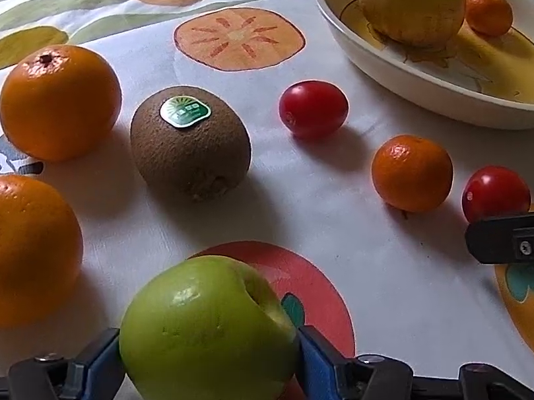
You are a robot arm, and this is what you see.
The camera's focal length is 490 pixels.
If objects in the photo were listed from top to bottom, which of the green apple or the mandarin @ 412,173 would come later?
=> the green apple
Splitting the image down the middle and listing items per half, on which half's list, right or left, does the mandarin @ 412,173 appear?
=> right
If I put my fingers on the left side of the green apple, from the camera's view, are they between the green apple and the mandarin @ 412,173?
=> no
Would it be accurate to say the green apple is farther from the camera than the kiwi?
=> no
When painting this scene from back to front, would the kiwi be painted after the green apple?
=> no
